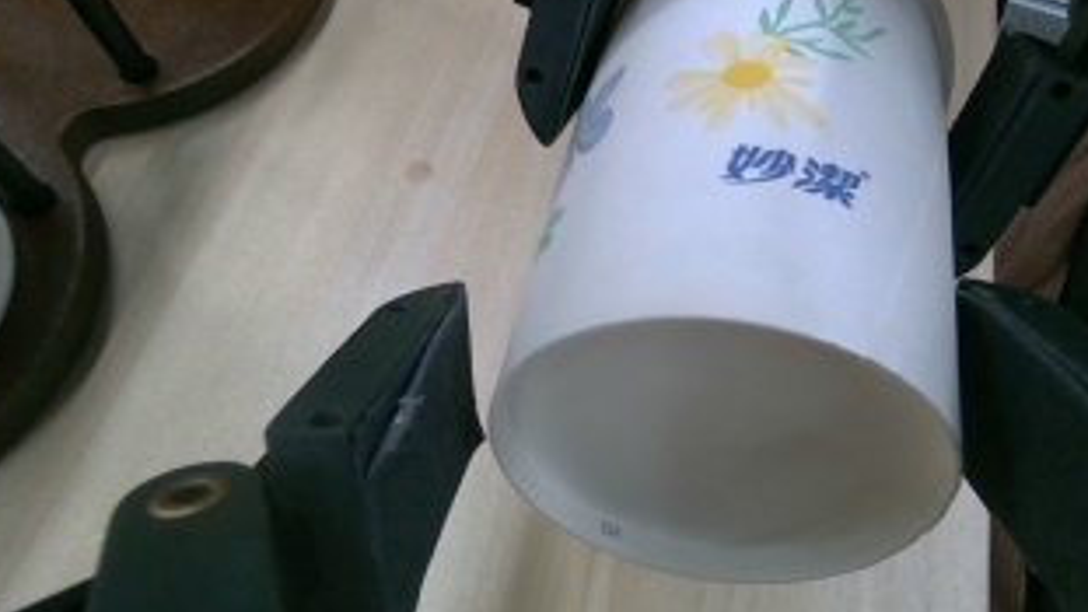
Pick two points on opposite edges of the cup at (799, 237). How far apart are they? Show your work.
Real span ≈ 4.9 cm
Opposite edges: (544, 237), (949, 237)
Span in the image = 949 − 544 = 405 px
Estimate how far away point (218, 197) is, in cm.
17.5
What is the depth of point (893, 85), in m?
0.098
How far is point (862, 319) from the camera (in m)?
0.075
